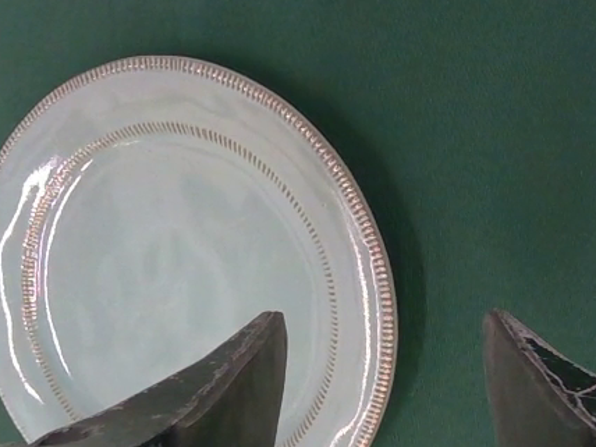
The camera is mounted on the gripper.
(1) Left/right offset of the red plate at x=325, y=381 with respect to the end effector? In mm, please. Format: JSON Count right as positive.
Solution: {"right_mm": null}
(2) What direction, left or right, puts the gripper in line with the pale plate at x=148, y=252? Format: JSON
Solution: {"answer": "left"}
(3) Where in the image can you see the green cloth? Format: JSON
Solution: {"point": [553, 127]}
